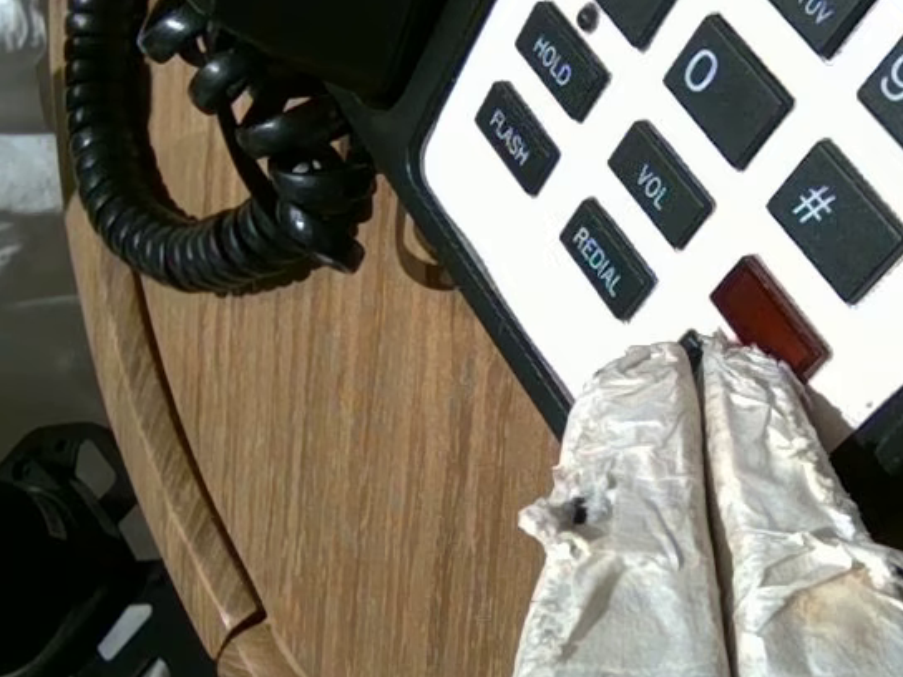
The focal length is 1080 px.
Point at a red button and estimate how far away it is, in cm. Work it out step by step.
Position in the image: (749, 299)
Edge pixels: (727, 274), (809, 375)
Size in the image = √((809 − 727)² + (375 − 274)²) = 130 px
Physical size ≈ 1.5 cm
Distance from the camera = focal length × physical size / size in the image = 1080 × 1.5 / 130 = 12.5 cm
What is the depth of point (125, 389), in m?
0.252
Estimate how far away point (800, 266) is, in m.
0.114
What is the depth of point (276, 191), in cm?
17.5
